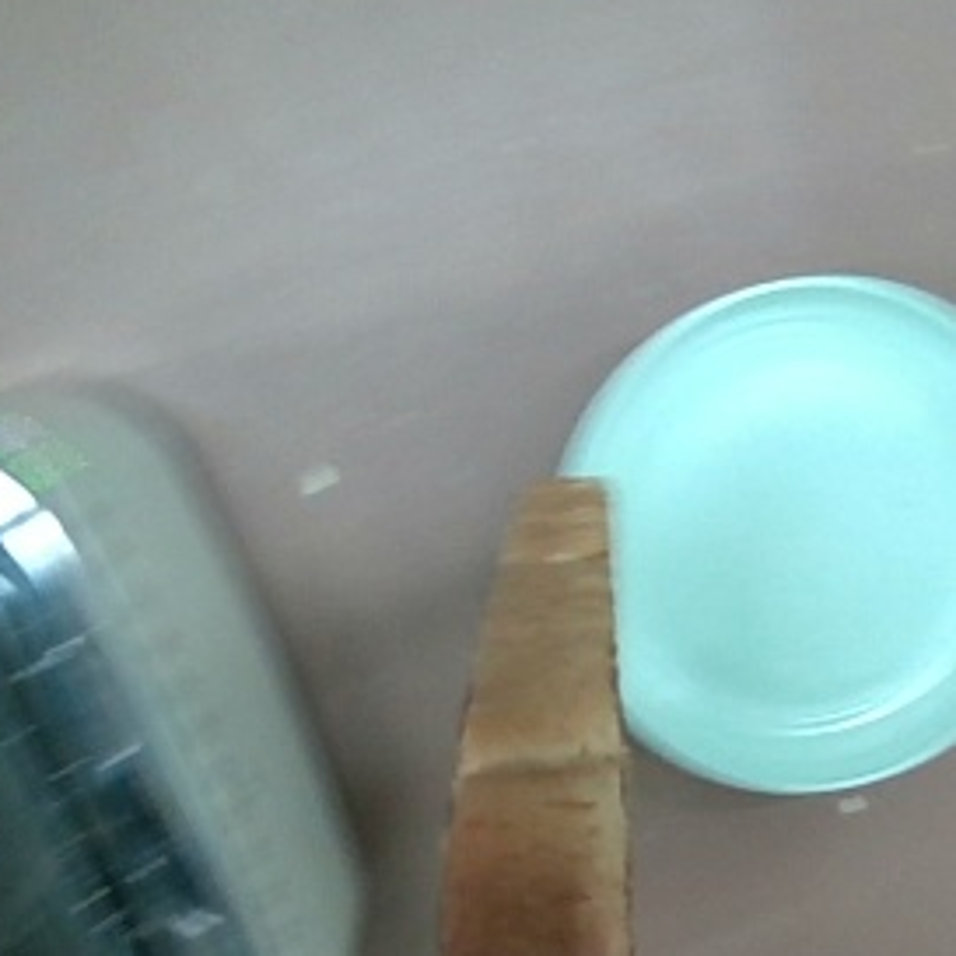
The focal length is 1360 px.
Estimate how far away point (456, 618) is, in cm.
53.5
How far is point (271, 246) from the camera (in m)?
0.495
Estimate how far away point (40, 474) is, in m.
0.344
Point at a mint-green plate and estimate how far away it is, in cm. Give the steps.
Position in the image: (835, 460)
Edge pixels: (772, 286), (893, 772)
Apparent size = √((893 - 772)² + (772 - 286)²) = 501 px
Real size ≈ 19.8 cm
Depth = focal length × real size / apparent size = 1360 × 19.8 / 501 = 53.7 cm
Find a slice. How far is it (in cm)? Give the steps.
Position in the image: (537, 947)
Edge pixels: (446, 864), (625, 864)
Apparent size = 625 - 446 = 179 px
Real size ≈ 1.7 cm
Depth = focal length × real size / apparent size = 1360 × 1.7 / 179 = 12.9 cm
